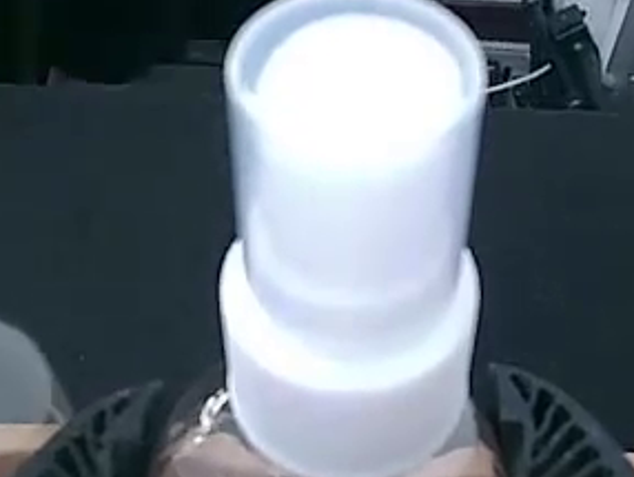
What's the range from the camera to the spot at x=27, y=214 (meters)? 0.239m or so.
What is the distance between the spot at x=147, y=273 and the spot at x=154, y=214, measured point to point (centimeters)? They're about 1.8cm apart.
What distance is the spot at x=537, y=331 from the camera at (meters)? 0.228m from the camera.
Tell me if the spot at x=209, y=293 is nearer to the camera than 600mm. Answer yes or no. Yes
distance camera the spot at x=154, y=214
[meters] It's 0.244m away.
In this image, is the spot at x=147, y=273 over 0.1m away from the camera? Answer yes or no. Yes
